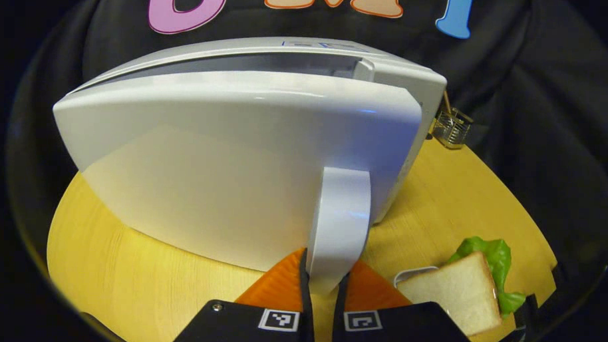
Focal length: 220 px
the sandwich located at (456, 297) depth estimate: 13.1 cm
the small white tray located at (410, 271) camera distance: 21.3 cm
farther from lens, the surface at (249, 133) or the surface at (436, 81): The surface at (436, 81)
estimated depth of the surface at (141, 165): 12.4 cm
